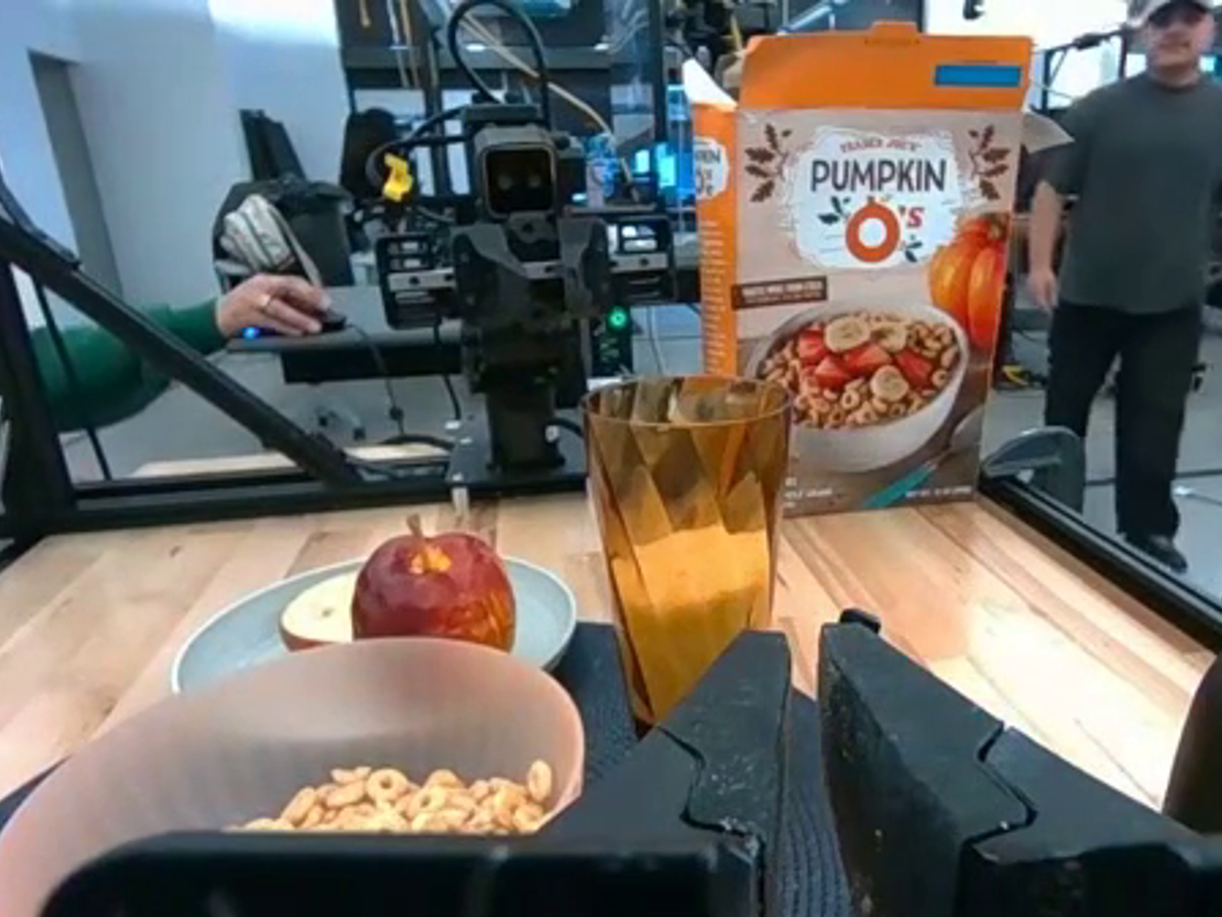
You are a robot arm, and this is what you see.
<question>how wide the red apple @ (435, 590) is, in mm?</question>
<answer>Something like 43 millimeters.</answer>
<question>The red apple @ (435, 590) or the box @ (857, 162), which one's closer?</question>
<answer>Looks like the red apple.</answer>
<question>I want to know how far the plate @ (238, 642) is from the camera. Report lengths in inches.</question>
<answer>17.7 inches from the camera.</answer>
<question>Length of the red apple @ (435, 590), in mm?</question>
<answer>63 millimeters, roughly.</answer>
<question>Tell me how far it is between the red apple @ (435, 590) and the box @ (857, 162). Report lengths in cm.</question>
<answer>It's about 40.5 centimeters.</answer>
